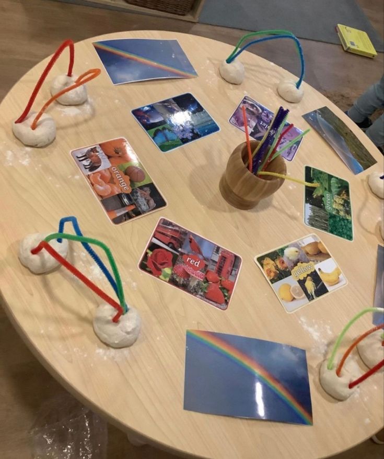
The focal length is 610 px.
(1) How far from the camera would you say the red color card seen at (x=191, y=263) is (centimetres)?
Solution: It's 128.5 centimetres away.
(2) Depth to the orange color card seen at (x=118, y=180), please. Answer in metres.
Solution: Roughly 1.331 metres.
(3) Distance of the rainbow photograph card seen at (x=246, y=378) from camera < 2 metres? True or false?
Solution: True.
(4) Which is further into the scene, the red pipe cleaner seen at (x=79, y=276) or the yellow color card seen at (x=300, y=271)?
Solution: Looks like the yellow color card.
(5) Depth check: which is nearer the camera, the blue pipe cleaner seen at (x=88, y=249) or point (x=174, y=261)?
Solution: It looks like the blue pipe cleaner seen at (x=88, y=249) is nearer.
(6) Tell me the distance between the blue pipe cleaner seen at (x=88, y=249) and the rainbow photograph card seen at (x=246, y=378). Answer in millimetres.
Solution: I'd say 400 millimetres.
